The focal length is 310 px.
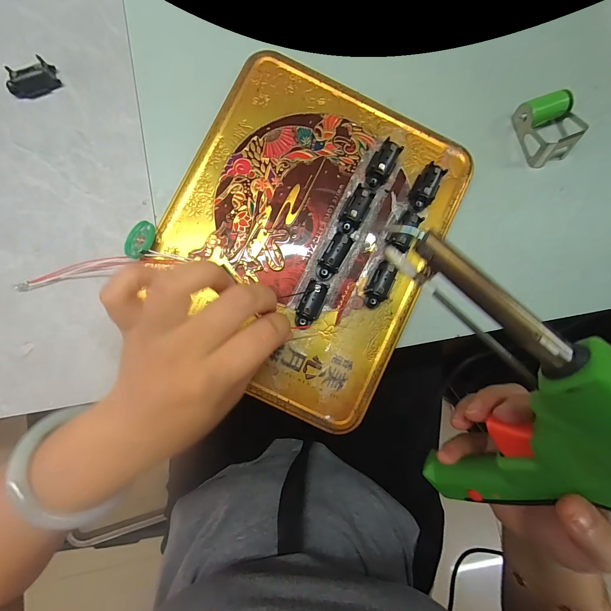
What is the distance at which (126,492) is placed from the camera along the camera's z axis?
0.752 m

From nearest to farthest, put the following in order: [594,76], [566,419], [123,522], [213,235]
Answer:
[566,419] → [213,235] → [594,76] → [123,522]

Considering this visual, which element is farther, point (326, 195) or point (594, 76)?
point (594, 76)

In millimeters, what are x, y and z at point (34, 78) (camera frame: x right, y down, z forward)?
(-198, -166, 223)

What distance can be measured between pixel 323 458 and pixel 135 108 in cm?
39.6

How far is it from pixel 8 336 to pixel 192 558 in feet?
0.849

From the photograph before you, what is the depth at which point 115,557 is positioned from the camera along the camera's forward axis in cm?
67.5

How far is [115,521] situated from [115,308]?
2.792 feet

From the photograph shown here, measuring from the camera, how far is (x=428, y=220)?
0.229 metres

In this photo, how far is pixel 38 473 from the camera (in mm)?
167

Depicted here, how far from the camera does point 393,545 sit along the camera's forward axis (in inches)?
12.38

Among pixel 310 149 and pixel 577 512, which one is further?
pixel 310 149

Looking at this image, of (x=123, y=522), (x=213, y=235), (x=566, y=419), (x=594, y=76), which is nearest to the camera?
(x=566, y=419)

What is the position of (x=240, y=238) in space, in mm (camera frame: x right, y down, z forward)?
(-47, -48, 220)

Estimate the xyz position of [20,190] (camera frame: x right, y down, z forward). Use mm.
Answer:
(-213, -86, 228)

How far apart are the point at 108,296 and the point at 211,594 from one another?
0.682 feet

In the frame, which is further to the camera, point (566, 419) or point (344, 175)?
point (344, 175)

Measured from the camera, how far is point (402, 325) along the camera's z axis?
0.744ft

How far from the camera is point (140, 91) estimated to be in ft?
0.774

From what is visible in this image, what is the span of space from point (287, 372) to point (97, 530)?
0.816 meters

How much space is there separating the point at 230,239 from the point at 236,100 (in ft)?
0.344

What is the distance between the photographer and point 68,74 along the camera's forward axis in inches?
9.20

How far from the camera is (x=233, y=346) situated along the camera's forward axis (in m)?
0.142
